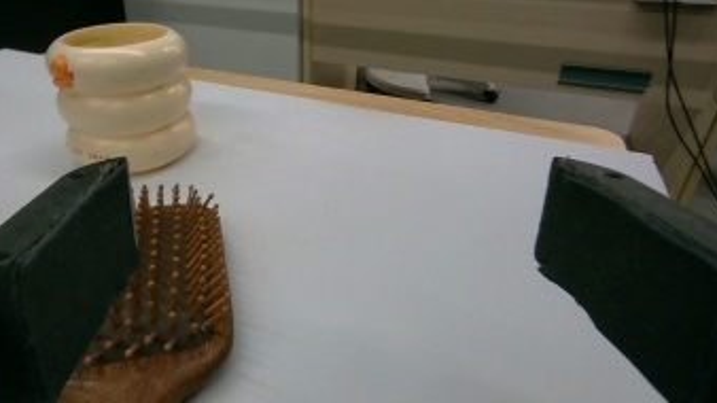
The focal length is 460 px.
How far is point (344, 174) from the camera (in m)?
0.36
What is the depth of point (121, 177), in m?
0.09
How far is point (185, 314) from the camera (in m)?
0.20
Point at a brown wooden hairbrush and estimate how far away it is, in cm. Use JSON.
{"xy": [162, 344], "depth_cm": 19.5}
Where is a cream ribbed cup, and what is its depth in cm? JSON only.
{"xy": [117, 62], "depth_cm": 31.5}
